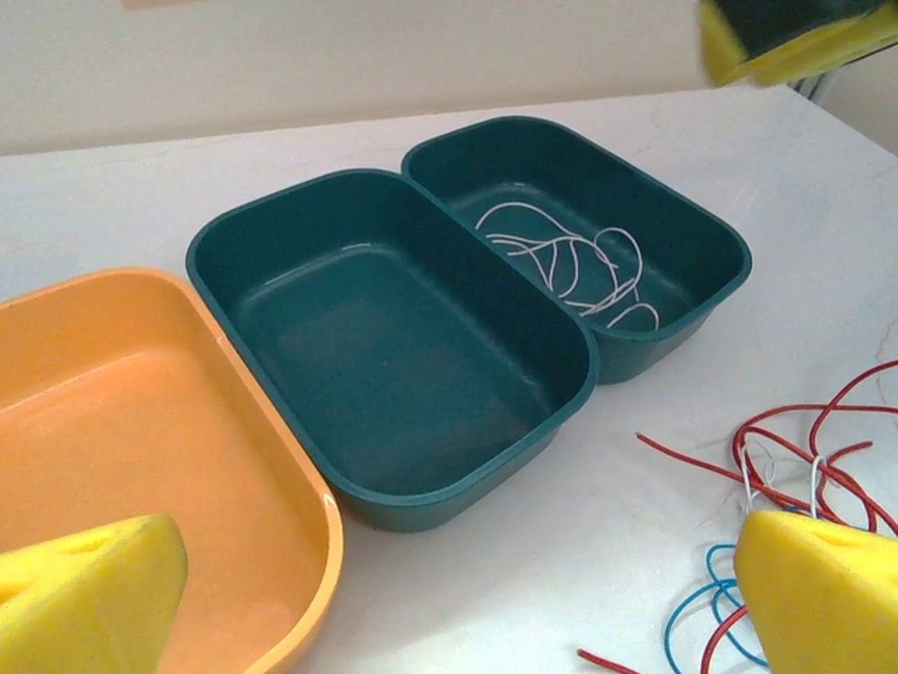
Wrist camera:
Prompt: hey, quick one: which side does the shallow orange plastic tray near x=135, y=413 need to scoot toward to be centred horizontally in the picture?
Response: right

Prompt: To reach the shallow orange plastic tray near x=135, y=413, which way would the dark teal oblong plastic tray near x=423, y=371 need to slide across the image, right or left?
Response: left

Prompt: Would the gripper fingertips overshoot the dark teal oblong plastic tray near x=423, y=371 given a forward move of 32cm?
Response: yes

